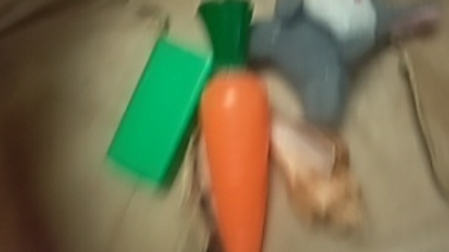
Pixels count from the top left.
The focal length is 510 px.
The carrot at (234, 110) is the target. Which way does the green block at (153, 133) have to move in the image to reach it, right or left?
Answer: Right
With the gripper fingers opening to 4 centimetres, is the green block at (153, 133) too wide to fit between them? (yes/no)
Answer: No
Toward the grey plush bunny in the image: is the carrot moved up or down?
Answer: Up
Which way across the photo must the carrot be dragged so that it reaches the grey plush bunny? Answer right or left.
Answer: Right
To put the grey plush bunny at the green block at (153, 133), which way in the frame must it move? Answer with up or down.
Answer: Down
